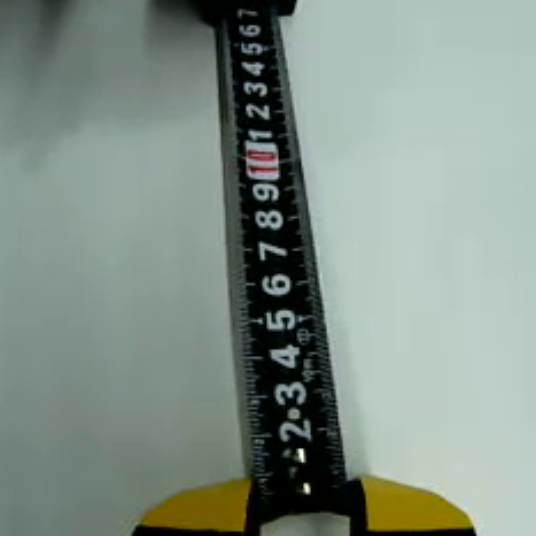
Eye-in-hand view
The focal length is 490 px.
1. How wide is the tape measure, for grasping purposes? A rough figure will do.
0.02 m.
